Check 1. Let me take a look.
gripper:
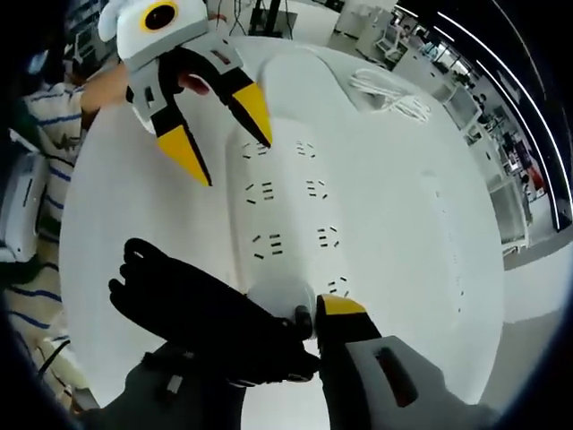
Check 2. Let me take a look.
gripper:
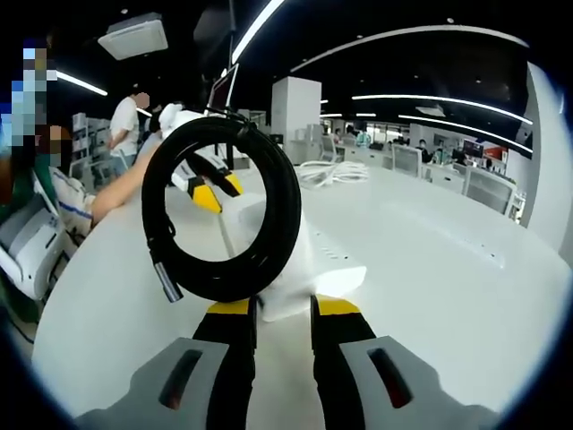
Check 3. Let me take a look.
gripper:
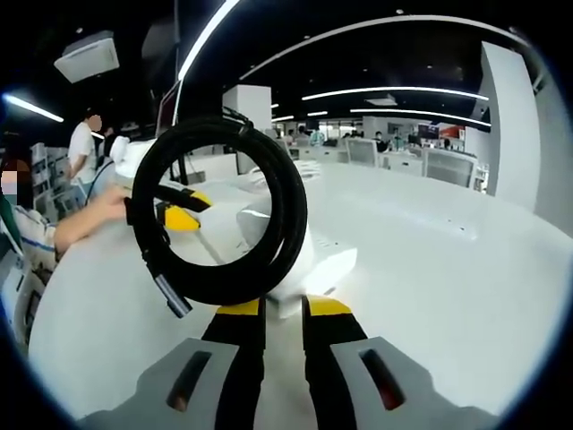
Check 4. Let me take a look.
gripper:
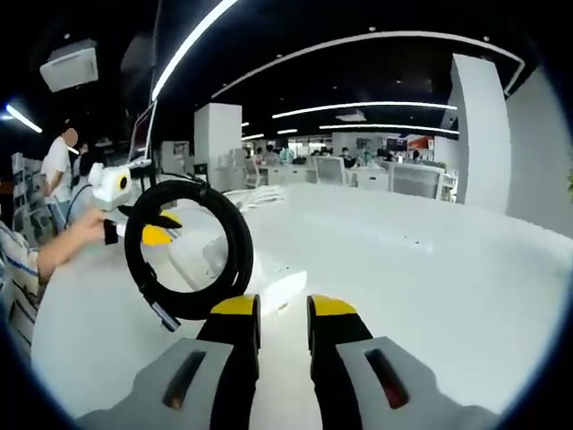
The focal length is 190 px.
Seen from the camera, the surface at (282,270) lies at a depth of 244mm.
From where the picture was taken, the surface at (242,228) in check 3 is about 121mm away.
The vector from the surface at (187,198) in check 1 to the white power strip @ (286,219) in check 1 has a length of 103mm.
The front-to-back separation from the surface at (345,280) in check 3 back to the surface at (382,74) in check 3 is 2701mm.
